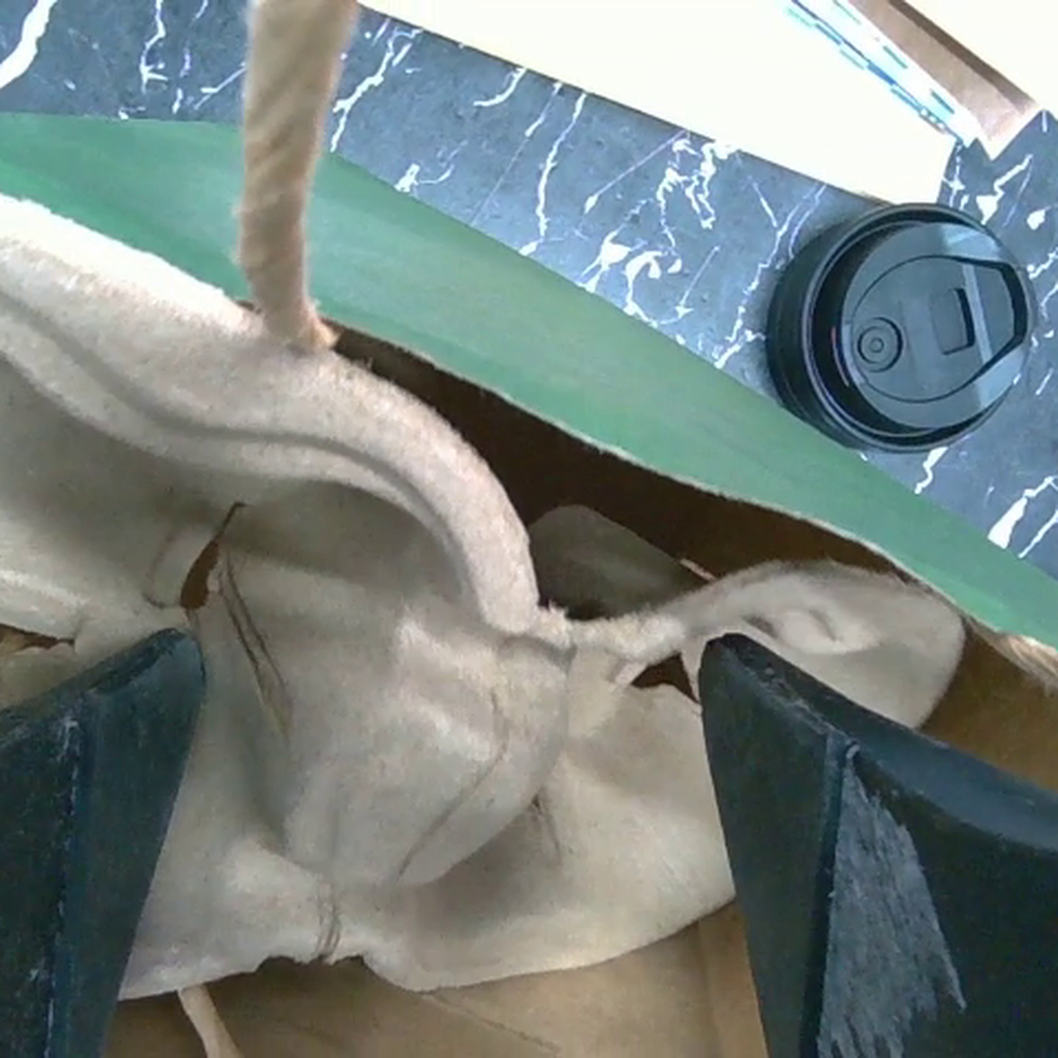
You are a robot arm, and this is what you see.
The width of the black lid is 8.9 centimetres.
